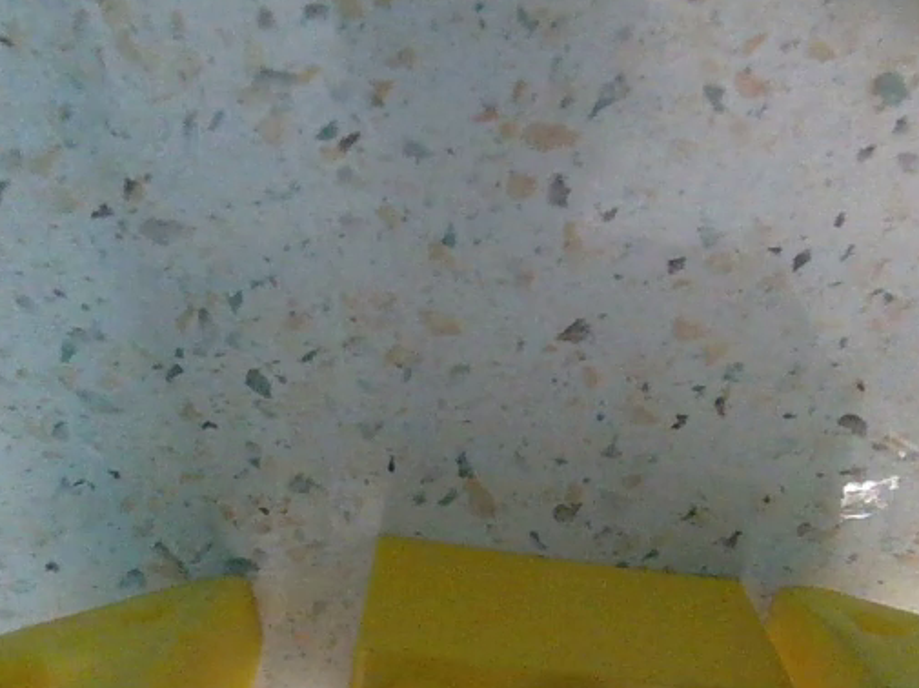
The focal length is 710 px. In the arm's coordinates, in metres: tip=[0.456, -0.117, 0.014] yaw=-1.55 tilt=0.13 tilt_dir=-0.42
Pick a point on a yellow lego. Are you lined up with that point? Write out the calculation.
Yellow lego: at (517, 676)
Spot straight below the gripper: (508, 621)
Gap right in the image ≈ 0.000 m
Gap up in the image ≈ 0.008 m, ignoring height (the point only appears below the landing spot because of the viewpoint)
Image right, in the arm's axes = (cos(yaw), sin(yaw)) = (cos(-1.55), sin(-1.55)) = (0.021, -1.000)
Image up, in the arm's axes = (-sin(yaw), cos(yaw)) = (1.000, 0.021)
Move = gap right × image right + gap up × image up = 0.000 × (0.021, -1.000) + 0.008 × (1.000, 0.021) = (0.008, 0.000) m
Target = tip + move = (0.456, -0.117) + (0.008, 0.000) = (0.464, -0.117) m
Distance to move = √(0.008² + 0.000²) = 0.008 m
Lined up (within 0.02 m)? 0.008 < 0.02, so yes
